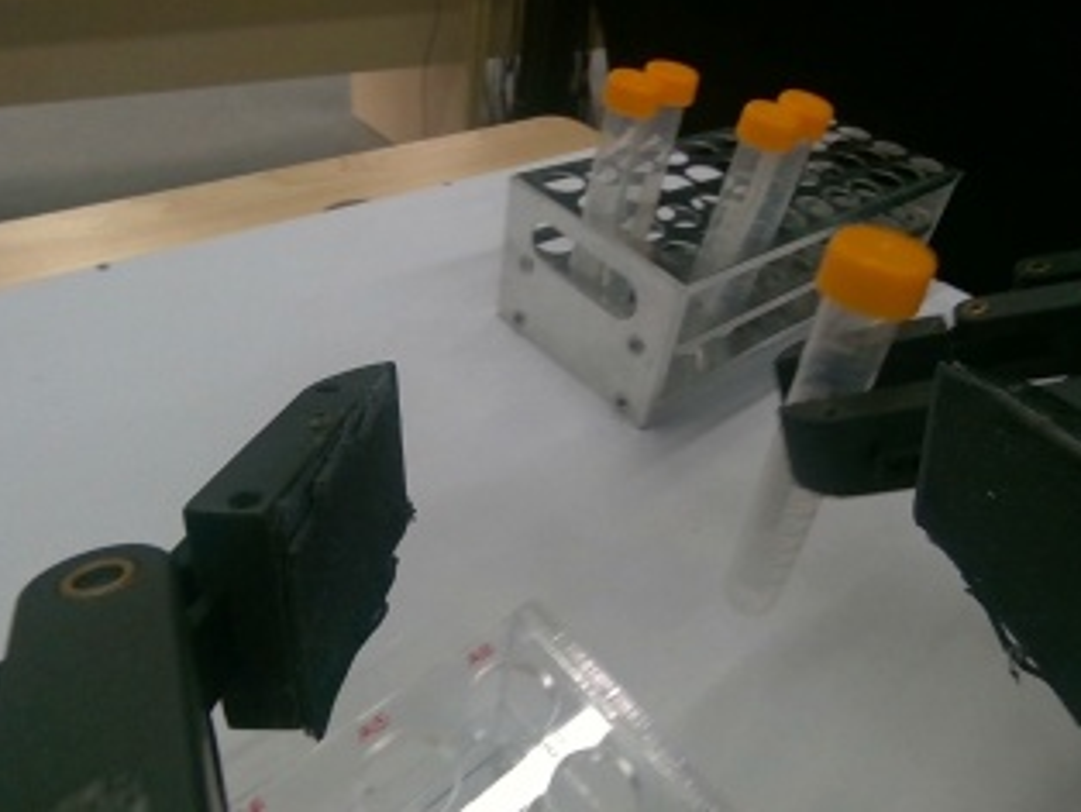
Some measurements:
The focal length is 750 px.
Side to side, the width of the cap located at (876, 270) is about 1.9 centimeters.
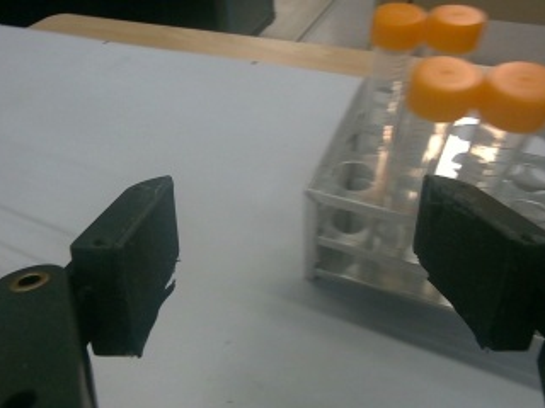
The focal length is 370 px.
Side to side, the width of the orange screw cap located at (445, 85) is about 1.9 centimeters.
